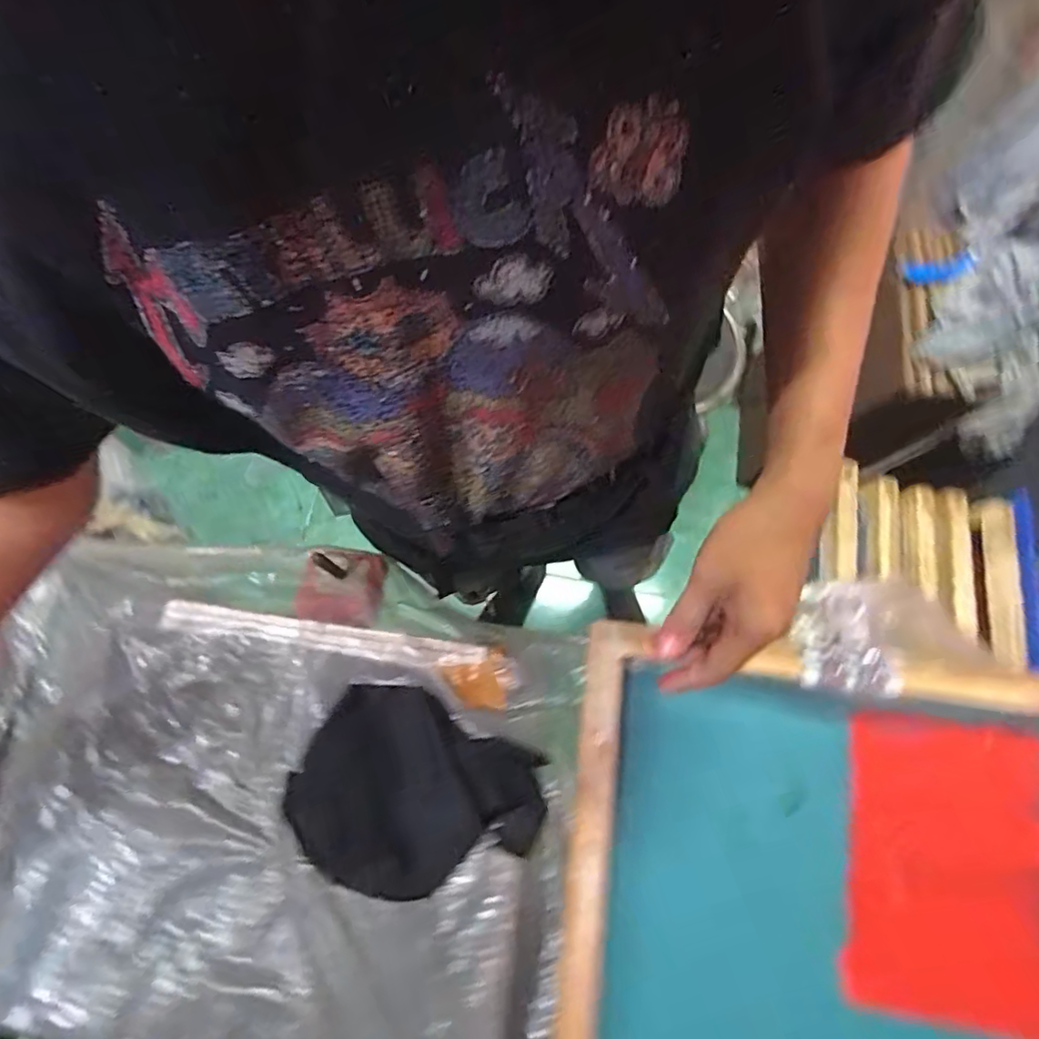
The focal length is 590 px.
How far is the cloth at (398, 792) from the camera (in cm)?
52.4
